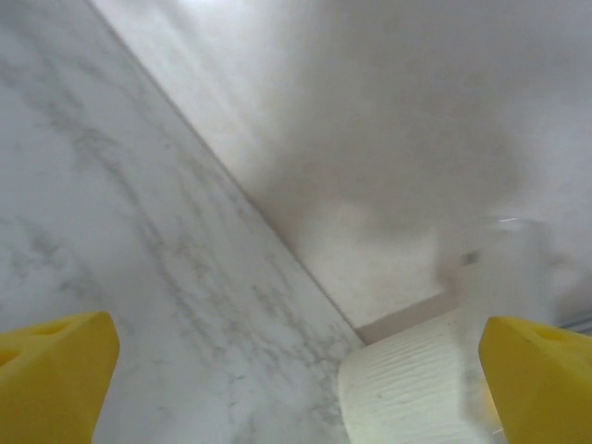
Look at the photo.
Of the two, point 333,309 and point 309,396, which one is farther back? point 333,309
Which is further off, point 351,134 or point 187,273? point 351,134
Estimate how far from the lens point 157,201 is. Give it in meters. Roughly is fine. 0.43
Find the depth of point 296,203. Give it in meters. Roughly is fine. 0.66
